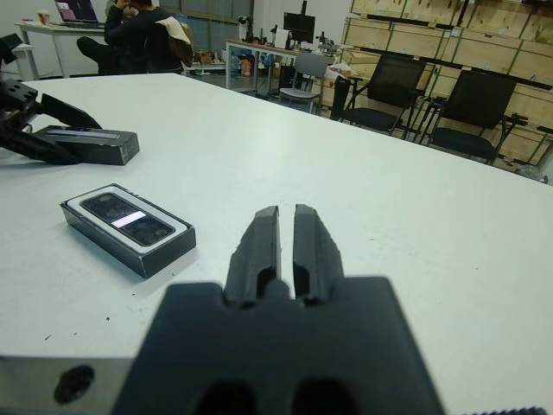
- Could you work out the distance between the surface at <250, 39> and the surface at <254, 56>? Answer in a sentence.
- The surface at <250, 39> and the surface at <254, 56> are 258 millimetres apart.
- Measure the surface at <487, 175> to the surface at <174, 236>, straight line. Reply in plain English.
- Straight-line distance, the surface at <487, 175> to the surface at <174, 236>: 527 millimetres.
- Check the photo: how much farther is the surface at <254, 56> than the surface at <174, 236>? Answer in a sentence.
- The additional distance from the camera to the surface at <254, 56>, beyond the surface at <174, 236>, is 3420 millimetres.
- Measure the straight-line distance from the surface at <441, 244> to the surface at <326, 256>. Answer in a sentence.
- A string stretched from the surface at <441, 244> to the surface at <326, 256> would measure 245 millimetres.
- Let me know the depth of the surface at <73, 137>. Answer in a sentence.
- Measured from the camera, the surface at <73, 137> is 308 millimetres away.
- distance camera the surface at <326, 256>
Answer in a sentence.
- The distance between the lens and the surface at <326, 256> is 83 millimetres.
